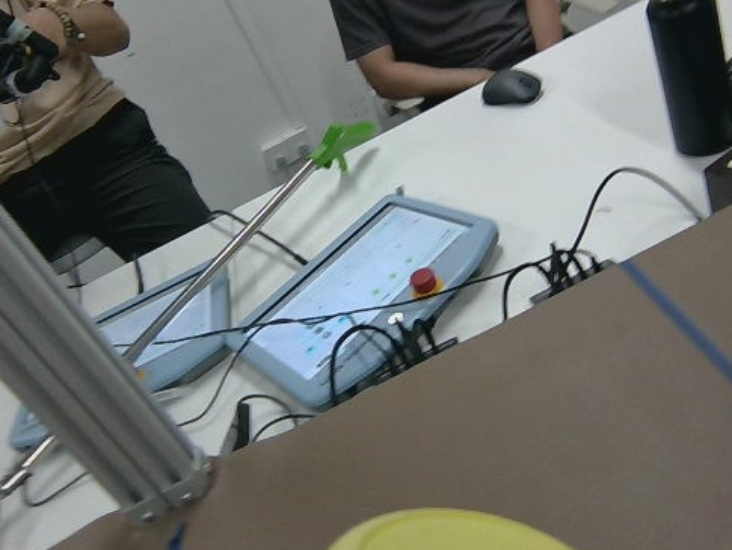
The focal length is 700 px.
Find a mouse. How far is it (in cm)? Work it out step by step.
Pixel: (509, 86)
Edges: (483, 86), (541, 86)
Size in the image = 541 - 483 = 58 px
Physical size ≈ 9.4 cm
Distance from the camera = focal length * physical size / size in the image = 700 * 9.4 / 58 = 113.4 cm
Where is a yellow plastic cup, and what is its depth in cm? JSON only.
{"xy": [421, 541], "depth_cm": 17.4}
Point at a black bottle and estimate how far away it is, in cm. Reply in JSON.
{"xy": [682, 12], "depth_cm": 71.1}
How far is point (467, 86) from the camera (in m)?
1.525
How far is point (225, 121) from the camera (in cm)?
238.2
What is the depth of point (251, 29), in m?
2.274
